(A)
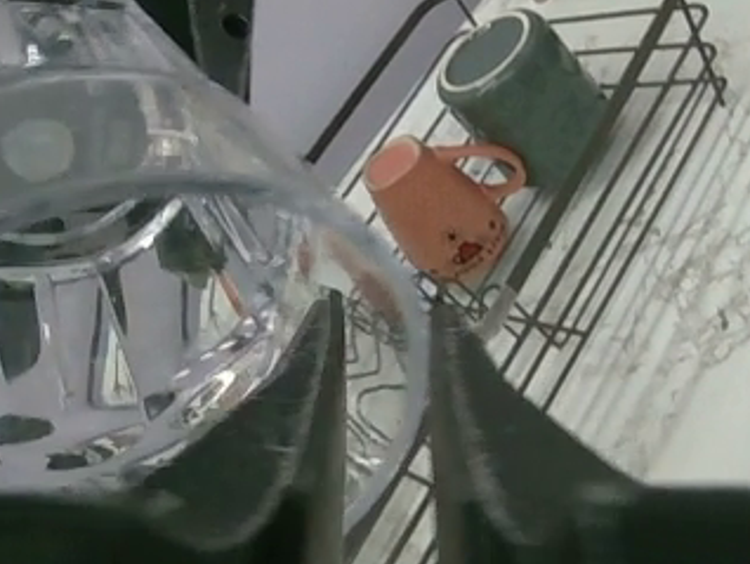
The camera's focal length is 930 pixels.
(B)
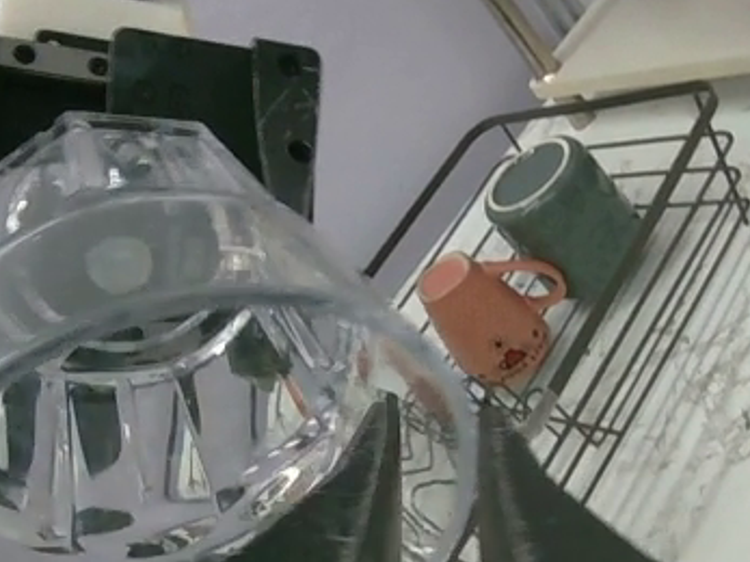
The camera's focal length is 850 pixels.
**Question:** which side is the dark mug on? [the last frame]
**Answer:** right

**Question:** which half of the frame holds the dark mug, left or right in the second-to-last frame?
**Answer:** right

